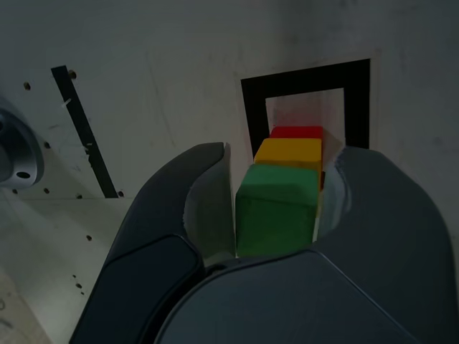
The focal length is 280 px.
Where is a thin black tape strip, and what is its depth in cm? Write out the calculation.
Location: (64, 82)
Opposite edges: (57, 66), (111, 197)
Size in the image = √((111 − 57)² + (197 − 66)²) = 142 px
Physical size ≈ 14.9 cm
Distance = focal length × physical size / size in the image = 280 × 14.9 / 142 = 29.4 cm
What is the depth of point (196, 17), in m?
0.220
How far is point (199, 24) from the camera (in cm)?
22.1
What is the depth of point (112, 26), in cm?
24.2
